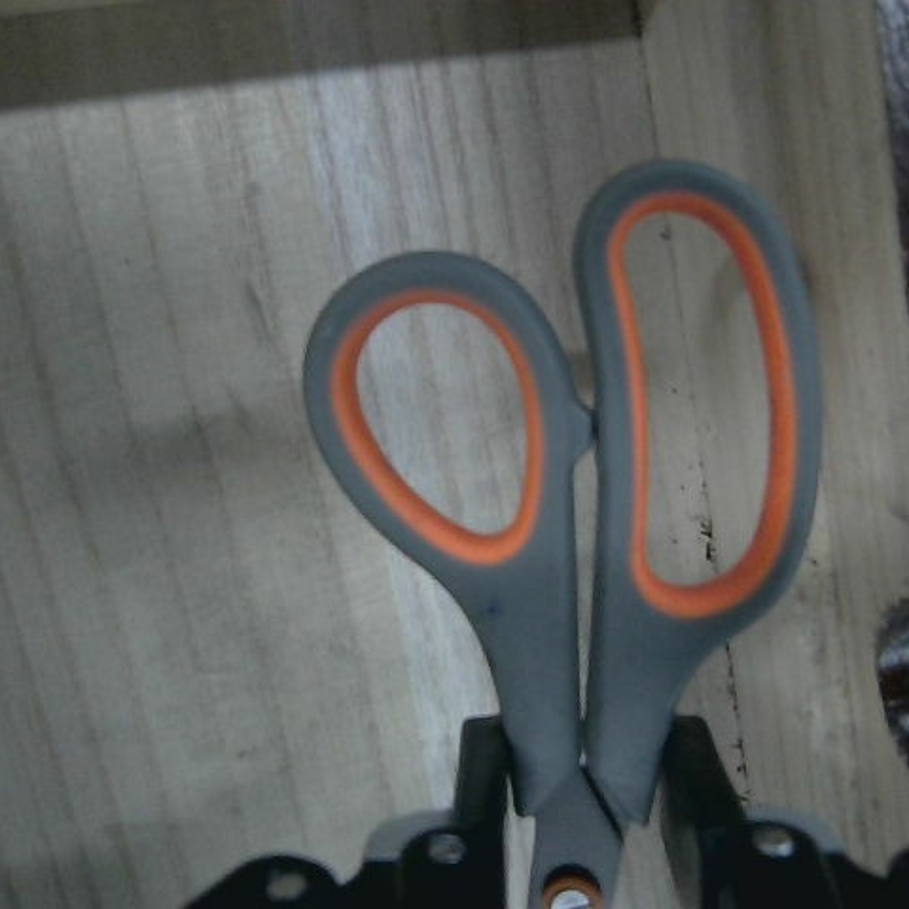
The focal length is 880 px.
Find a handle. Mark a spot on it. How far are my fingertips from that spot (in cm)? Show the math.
Where the fingertips would meet: at (583, 777), depth ≈ 16.0 cm
Handle: at (658, 625), depth ≈ 13.8 cm
Forward = object depth − fingertip depth = 13.8 − 16.0 = -2.2 cm
Right of the fingertips ≈ 1.0 cm
Down from the fingertips ≈ -3.2 cm
Straight-line distance = √(forward² + right² + down²) = √((-2.2)² + 1.0² + (-3.2)²) = 4.0 cm
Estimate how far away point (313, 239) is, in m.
0.18
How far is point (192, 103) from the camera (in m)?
0.17
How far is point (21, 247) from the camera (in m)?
0.17
